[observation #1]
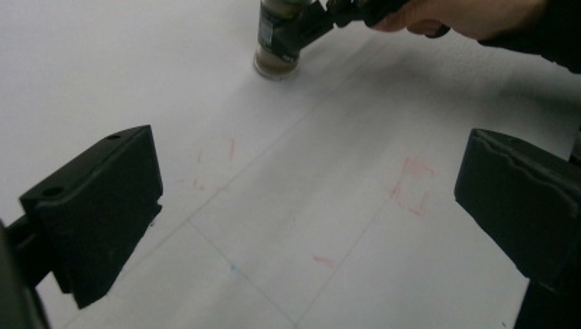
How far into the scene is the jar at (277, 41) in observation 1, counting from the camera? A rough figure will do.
9 inches.
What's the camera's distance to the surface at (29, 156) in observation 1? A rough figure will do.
8 inches.
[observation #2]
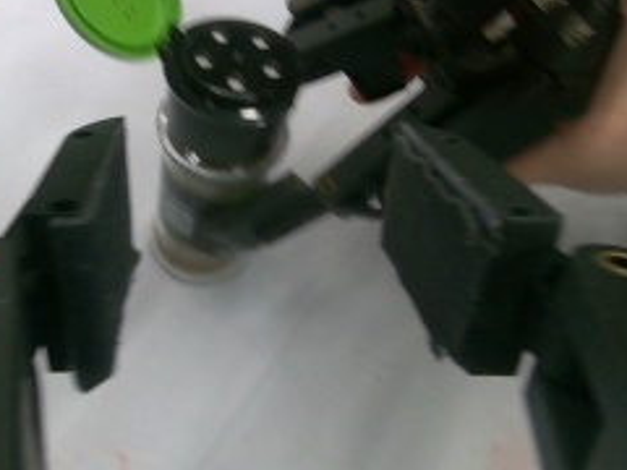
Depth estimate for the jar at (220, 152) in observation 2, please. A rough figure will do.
6 inches.
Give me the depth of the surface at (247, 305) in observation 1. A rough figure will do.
7 inches.
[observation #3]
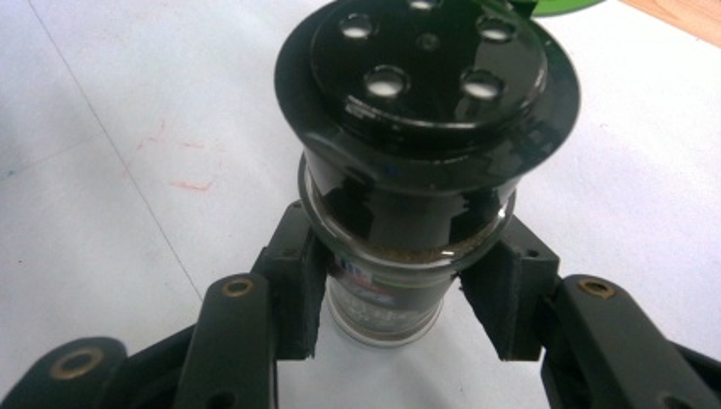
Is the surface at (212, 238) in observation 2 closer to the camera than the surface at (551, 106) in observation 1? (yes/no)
Yes.
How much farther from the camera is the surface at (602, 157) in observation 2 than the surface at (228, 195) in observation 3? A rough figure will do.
1 inch.
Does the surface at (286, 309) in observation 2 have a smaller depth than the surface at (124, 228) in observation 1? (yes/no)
No.
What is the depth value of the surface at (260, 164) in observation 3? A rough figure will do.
7 inches.
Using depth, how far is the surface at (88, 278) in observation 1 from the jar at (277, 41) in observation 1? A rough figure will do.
8 inches.
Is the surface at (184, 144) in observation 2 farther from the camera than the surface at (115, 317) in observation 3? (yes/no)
Yes.
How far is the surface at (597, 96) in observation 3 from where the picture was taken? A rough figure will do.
8 inches.
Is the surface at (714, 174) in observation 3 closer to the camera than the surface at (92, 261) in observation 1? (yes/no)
No.
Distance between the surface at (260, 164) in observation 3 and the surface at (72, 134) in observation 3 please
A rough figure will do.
4 inches.
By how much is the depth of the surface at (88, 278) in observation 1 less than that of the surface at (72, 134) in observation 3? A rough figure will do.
5 inches.
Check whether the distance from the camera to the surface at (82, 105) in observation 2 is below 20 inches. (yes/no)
Yes.
